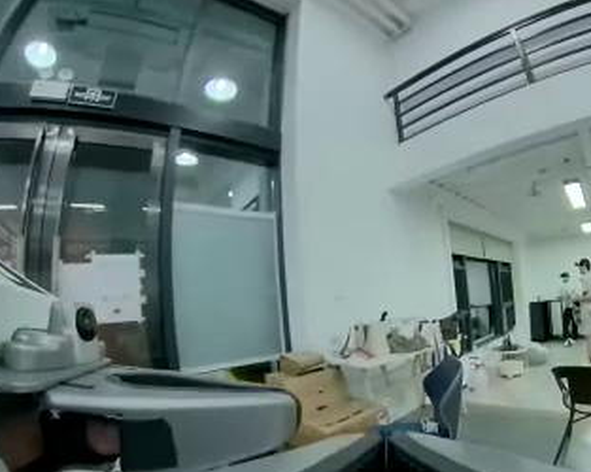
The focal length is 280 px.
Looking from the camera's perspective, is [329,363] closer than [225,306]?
Yes

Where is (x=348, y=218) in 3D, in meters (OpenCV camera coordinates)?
(0.497, -0.179, 2.733)

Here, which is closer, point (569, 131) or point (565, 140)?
point (569, 131)

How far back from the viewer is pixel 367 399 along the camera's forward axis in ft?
5.566

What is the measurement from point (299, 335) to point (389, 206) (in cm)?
173.5

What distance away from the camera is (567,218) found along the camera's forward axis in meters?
3.955

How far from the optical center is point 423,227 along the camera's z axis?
3.386 m

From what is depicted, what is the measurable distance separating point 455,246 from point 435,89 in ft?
8.127

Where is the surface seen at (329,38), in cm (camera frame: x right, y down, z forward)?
(26.6, -233.5, 314.4)

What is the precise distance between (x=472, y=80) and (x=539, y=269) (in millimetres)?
4790

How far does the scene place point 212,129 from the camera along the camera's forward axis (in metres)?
2.483

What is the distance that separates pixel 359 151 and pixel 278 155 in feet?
2.811

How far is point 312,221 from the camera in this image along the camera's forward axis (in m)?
2.527

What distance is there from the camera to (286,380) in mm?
1750

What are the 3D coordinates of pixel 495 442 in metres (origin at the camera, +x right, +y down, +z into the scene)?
(1.393, 1.524, 1.385)

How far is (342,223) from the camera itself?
269.1 centimetres

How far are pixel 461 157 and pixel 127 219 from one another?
2.850m

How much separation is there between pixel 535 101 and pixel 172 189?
3.046 meters

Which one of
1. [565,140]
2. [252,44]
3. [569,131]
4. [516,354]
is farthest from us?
[516,354]

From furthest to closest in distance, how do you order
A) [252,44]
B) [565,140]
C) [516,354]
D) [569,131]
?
[516,354] → [252,44] → [565,140] → [569,131]

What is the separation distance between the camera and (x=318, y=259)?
2.465 metres

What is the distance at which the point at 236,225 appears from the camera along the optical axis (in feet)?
8.327

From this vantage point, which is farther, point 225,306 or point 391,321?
point 225,306
